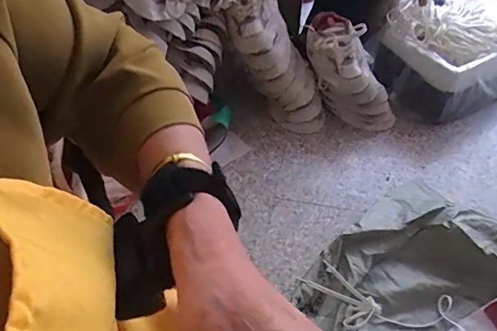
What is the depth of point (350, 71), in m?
0.983
